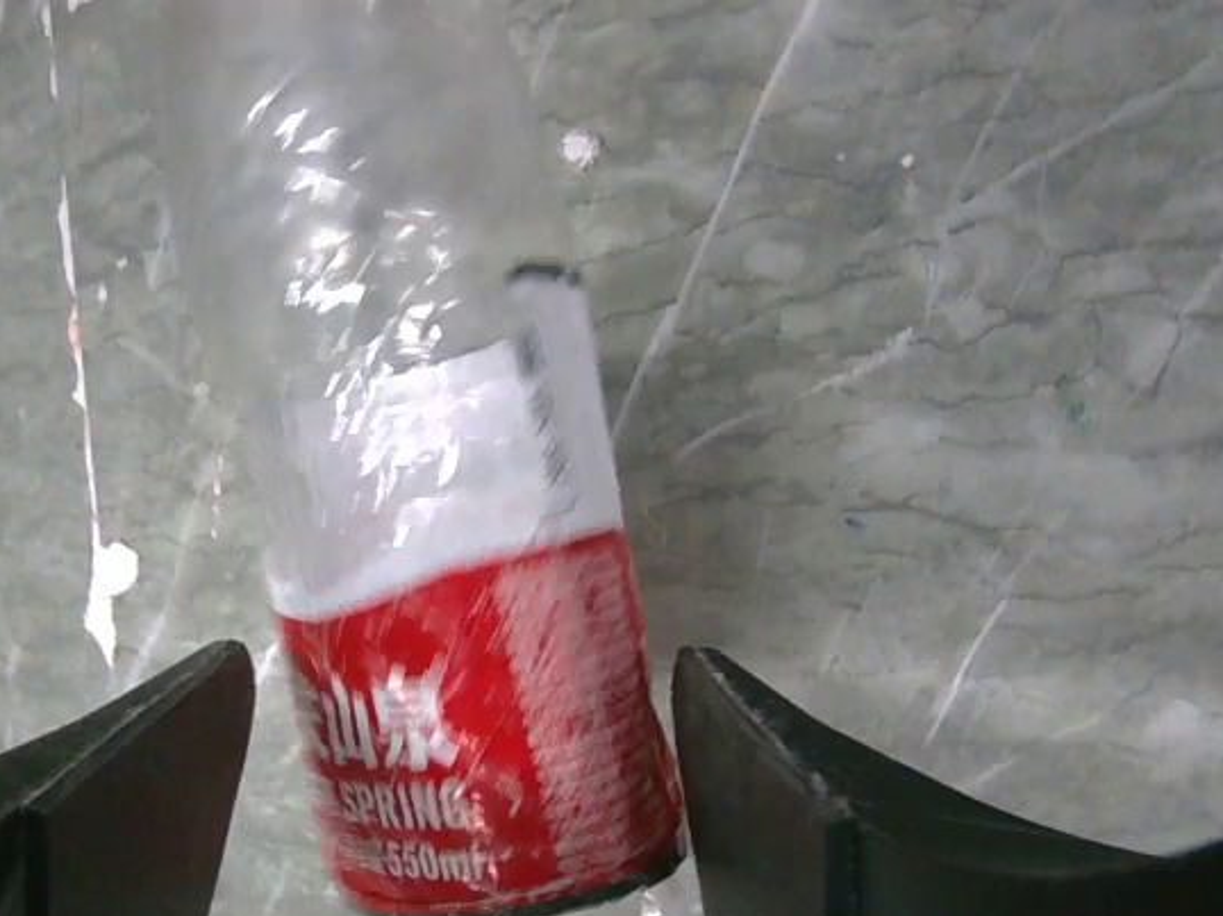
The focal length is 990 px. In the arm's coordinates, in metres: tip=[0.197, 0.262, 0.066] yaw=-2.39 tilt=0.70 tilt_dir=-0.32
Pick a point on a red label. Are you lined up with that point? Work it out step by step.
Red label: at (501, 805)
Spot straight below the gripper: (464, 664)
Gap right in the picture: about 0.017 m
Gap up in the picture: about -0.006 m
Picture right, in the arm's axes = (cos(yaw), sin(yaw)) = (cos(-2.39), sin(-2.39)) = (-0.731, -0.683)
Picture up, in the arm's axes = (-sin(yaw), cos(yaw)) = (0.683, -0.731)
Move = gap right * picture right + gap up * picture up = 0.017 * (-0.731, -0.683) + (-0.006) * (0.683, -0.731) = (-0.017, -0.007) m
New position = tip + move = (0.197, 0.262) + (-0.017, -0.007) = (0.180, 0.255) m
Length of the move = sqrt((-0.017)^2 + (-0.007)^2) = 0.018 m
Lined up (within 0.02 m)? 0.018 < 0.02, so yes
